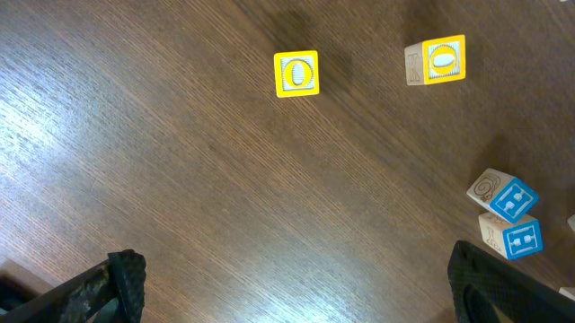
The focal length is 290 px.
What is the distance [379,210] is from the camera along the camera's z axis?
0.869 feet

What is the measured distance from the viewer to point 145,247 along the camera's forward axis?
0.27 meters

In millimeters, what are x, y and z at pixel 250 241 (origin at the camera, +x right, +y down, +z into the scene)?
(-35, 74, 270)

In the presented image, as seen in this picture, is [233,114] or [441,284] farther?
[441,284]

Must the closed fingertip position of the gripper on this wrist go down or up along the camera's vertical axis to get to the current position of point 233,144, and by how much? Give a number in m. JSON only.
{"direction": "up", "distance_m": 0.049}

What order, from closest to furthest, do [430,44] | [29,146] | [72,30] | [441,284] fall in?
1. [430,44]
2. [72,30]
3. [29,146]
4. [441,284]

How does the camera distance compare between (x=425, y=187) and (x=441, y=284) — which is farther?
(x=441, y=284)

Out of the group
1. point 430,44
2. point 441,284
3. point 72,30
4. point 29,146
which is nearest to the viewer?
point 430,44

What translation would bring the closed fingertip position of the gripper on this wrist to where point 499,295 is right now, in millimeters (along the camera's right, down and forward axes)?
(50, -3, -28)

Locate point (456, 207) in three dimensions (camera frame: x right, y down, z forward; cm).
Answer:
(15.5, 4.2, 26.6)

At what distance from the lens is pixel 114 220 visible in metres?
0.26

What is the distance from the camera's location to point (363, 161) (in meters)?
0.25

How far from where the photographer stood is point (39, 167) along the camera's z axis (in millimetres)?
249

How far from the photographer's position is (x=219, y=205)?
0.856ft

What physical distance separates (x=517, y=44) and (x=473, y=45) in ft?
0.12

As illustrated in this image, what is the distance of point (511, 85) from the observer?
241 millimetres

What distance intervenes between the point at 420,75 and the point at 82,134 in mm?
276

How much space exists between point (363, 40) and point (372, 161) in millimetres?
99

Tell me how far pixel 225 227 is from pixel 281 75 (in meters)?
0.14

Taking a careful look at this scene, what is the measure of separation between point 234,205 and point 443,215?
0.627 feet

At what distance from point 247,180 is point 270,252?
0.239 feet

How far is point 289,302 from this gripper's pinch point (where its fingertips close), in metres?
0.22

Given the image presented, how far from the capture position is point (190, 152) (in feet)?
0.82

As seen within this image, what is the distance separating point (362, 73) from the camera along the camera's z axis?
0.24 metres

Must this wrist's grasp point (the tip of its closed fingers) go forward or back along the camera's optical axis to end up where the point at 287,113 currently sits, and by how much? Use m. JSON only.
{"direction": "forward", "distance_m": 0.148}

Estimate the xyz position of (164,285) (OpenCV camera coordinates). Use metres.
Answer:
(-0.118, 0.119, 0.279)
